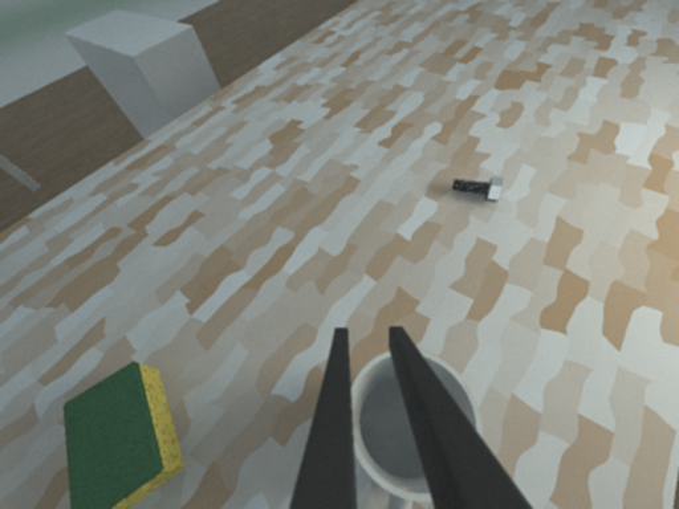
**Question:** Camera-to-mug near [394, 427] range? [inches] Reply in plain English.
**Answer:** That's 8.7 in.

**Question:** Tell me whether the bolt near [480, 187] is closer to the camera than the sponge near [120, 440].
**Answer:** No.

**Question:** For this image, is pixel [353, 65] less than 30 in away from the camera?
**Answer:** Yes.

